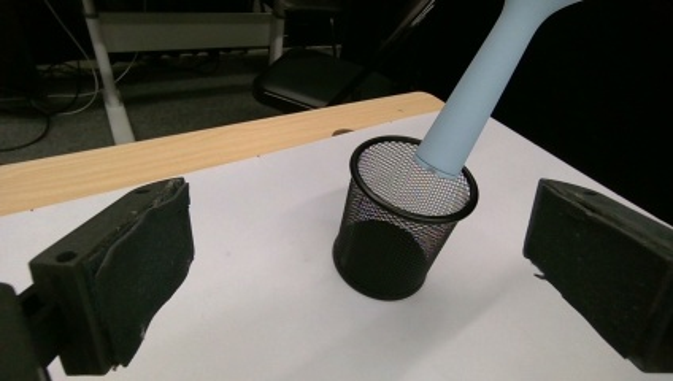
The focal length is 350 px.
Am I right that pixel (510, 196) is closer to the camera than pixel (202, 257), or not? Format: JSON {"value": false}
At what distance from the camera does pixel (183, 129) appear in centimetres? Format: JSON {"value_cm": 148.3}
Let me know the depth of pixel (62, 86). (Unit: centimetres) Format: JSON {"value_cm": 155.1}
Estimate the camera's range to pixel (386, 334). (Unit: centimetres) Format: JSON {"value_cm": 25.2}
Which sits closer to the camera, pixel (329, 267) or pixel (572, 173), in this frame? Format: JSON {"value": "pixel (329, 267)"}
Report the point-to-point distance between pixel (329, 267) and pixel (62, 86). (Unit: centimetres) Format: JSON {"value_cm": 184.9}
